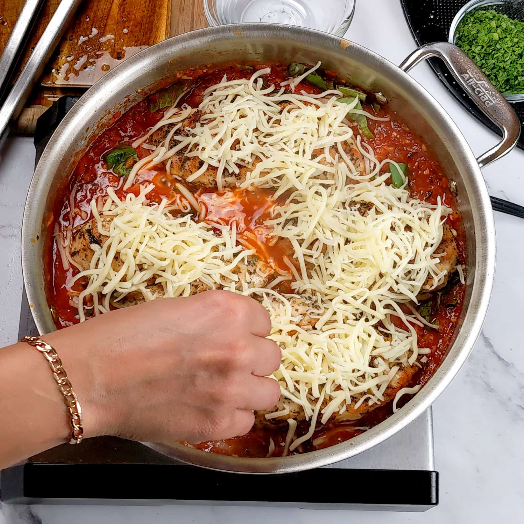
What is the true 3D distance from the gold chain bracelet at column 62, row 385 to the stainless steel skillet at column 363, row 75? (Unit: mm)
~325 millimeters
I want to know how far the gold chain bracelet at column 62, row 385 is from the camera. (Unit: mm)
411 millimeters.
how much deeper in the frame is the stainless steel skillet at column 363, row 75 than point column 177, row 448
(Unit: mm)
By about 81 millimeters.
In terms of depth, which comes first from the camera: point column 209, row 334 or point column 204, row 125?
Point column 209, row 334, by the look of it.
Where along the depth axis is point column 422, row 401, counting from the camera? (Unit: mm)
509 millimeters, roughly.
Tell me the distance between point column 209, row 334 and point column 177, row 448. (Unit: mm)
roughly 109 millimeters
